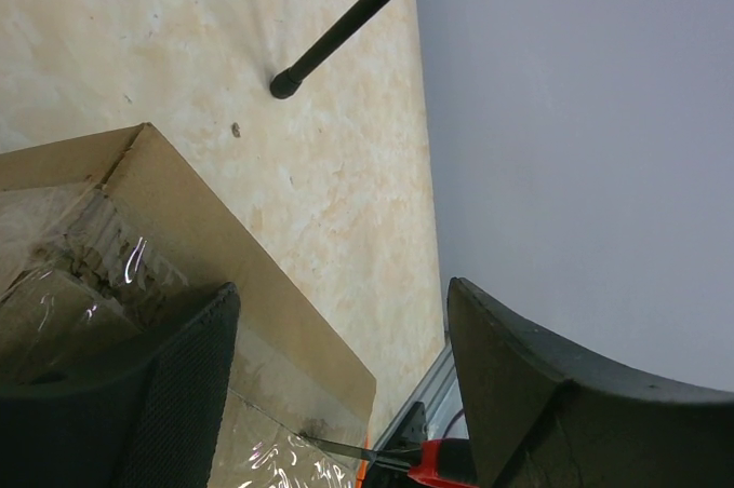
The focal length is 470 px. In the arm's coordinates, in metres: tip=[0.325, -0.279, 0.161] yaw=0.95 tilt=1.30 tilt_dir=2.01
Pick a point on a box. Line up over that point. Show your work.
Box: pixel (41, 251)
Where the gripper would land: (265, 289)
Error right in the picture ≈ -0.078 m
Error up in the picture ≈ 0.008 m
Picture right, in the arm's axes = (cos(yaw), sin(yaw)) = (cos(0.95), sin(0.95)) = (0.582, 0.813)
Picture up, in the arm's axes = (-sin(yaw), cos(yaw)) = (-0.813, 0.582)
Move = error right · picture right + error up · picture up = -0.078 · (0.582, 0.813) + 0.008 · (-0.813, 0.582) = (-0.052, -0.059) m
Target = tip + move = (0.325, -0.279) + (-0.052, -0.059) = (0.273, -0.338) m
Distance to move = √((-0.052)² + (-0.059)²) = 0.079 m
Lined up before moving (within 0.02 m)? 0.079 ≥ 0.02, so no
